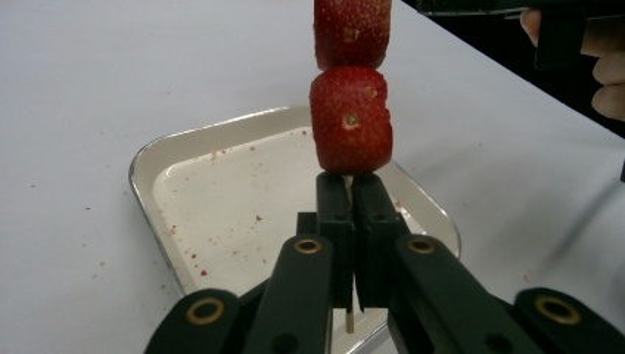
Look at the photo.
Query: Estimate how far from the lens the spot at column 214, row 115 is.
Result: 23.6 cm
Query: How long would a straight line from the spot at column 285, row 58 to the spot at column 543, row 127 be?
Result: 28.4 cm
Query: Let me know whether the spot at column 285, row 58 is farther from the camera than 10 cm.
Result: yes
